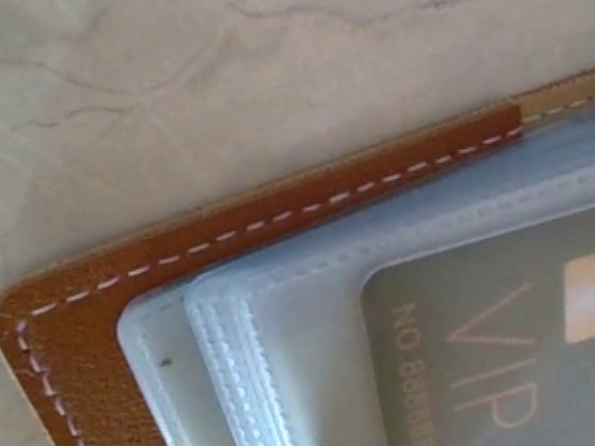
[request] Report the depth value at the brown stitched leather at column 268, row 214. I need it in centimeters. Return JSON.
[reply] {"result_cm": 7.8}
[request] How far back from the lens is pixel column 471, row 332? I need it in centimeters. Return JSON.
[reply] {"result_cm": 8.5}
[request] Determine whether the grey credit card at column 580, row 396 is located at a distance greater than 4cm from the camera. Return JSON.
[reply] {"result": true}
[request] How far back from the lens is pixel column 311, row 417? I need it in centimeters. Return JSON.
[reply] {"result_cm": 8.3}
